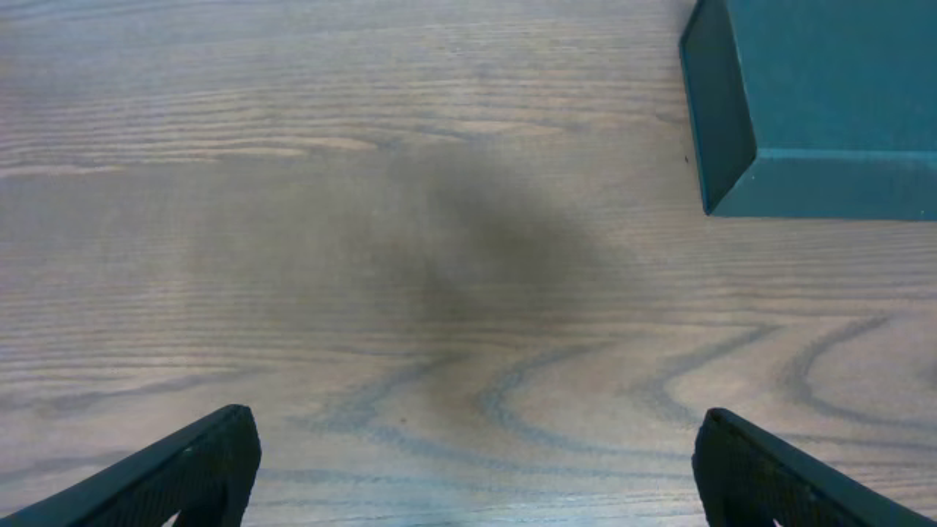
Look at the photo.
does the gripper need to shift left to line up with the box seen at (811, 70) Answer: No.
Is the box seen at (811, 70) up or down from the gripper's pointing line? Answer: Up.
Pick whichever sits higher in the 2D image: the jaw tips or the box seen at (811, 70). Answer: The box seen at (811, 70).
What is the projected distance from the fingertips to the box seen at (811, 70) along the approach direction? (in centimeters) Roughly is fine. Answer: 27 centimeters.
